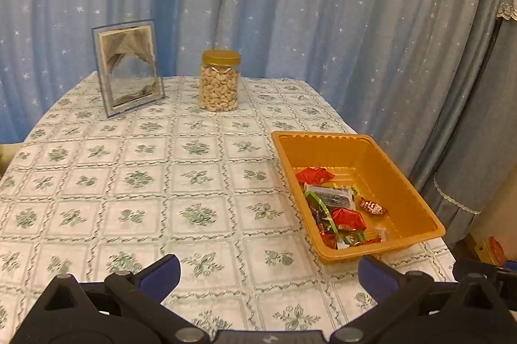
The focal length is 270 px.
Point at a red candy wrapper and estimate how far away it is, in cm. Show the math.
Pixel: (346, 219)
Opposite edges: (348, 209), (348, 231)
Span in the image = 231 − 209 = 22 px
Real span ≈ 3.3 cm
Distance from the camera = focal length × real span ÷ span in the image = 270 × 3.3 ÷ 22 = 40.5 cm
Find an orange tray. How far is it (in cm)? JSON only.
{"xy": [358, 163], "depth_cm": 53.0}
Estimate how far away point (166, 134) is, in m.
0.53
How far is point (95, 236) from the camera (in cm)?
32.2
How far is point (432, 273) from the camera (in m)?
0.36
